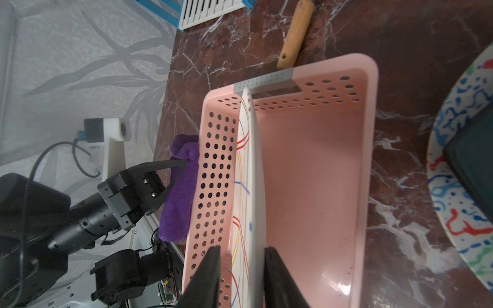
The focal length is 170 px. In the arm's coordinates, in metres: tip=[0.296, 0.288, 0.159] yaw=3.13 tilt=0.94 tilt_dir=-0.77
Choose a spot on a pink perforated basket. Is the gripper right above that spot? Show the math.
Pink perforated basket: at (320, 160)
Where the gripper would land: (336, 215)
Gap right in the image: about -0.016 m
Gap up in the image: about 0.060 m
Image right, in the arm's axes = (cos(yaw), sin(yaw)) = (cos(3.13), sin(3.13)) = (-1.000, 0.012)
Image up, in the arm's axes = (-sin(yaw), cos(yaw)) = (-0.012, -1.000)
Move = gap right * image right + gap up * image up = -0.016 * (-1.000, 0.012) + 0.060 * (-0.012, -1.000) = (0.015, -0.060) m
Target = tip + move = (0.296, 0.288) + (0.015, -0.060) = (0.311, 0.228) m
Distance to move = sqrt(0.015^2 + (-0.060)^2) = 0.062 m
Lined up (within 0.02 m)? 0.062 >= 0.02, so no
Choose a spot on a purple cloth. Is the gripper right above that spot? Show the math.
Purple cloth: at (181, 192)
Where the gripper would land: (336, 215)
Gap right in the image: about -0.167 m
Gap up in the image: about 0.020 m
Image right, in the arm's axes = (cos(yaw), sin(yaw)) = (cos(3.13), sin(3.13)) = (-1.000, 0.012)
Image up, in the arm's axes = (-sin(yaw), cos(yaw)) = (-0.012, -1.000)
Move = gap right * image right + gap up * image up = -0.167 * (-1.000, 0.012) + 0.020 * (-0.012, -1.000) = (0.167, -0.022) m
Target = tip + move = (0.296, 0.288) + (0.167, -0.022) = (0.463, 0.266) m
Distance to move = sqrt(0.167^2 + (-0.022)^2) = 0.168 m
Lined up (within 0.02 m)? 0.168 >= 0.02, so no
